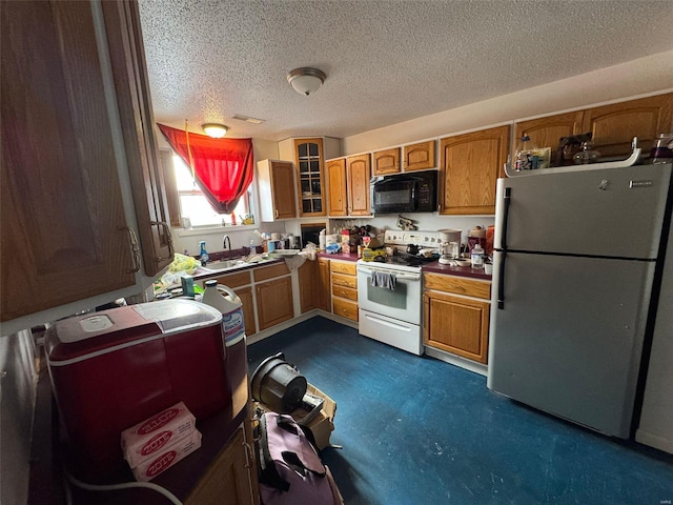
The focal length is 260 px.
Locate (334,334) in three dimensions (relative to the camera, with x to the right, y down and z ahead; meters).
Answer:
(-0.02, 0.95, 3.08)

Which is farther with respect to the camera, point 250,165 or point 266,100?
point 250,165

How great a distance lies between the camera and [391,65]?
1764 mm

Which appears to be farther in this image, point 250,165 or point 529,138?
point 250,165

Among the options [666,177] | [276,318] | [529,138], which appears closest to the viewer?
[666,177]

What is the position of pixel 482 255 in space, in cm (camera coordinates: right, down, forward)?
(124, 2, 226)

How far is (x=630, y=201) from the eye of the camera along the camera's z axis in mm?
1406

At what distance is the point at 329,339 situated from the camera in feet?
9.70

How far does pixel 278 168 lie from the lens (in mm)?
3342

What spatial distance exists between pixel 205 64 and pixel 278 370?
1929 mm

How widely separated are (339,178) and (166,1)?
2328 mm

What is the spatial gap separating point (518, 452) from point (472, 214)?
5.71 feet

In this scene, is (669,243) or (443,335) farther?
(443,335)

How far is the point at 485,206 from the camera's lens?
2303mm

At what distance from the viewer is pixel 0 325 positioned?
0.38 meters

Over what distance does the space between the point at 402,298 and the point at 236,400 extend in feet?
6.38

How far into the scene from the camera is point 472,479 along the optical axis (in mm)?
1420

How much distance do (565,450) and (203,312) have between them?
2.15m

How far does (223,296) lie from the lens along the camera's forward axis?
1160mm

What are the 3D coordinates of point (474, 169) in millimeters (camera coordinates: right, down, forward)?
(1212, -724, 2322)

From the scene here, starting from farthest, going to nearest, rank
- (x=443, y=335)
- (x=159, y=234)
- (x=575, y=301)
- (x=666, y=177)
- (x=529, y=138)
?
(x=443, y=335) > (x=529, y=138) > (x=575, y=301) > (x=666, y=177) > (x=159, y=234)

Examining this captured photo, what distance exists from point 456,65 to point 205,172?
2.69m

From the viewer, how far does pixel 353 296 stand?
306 cm
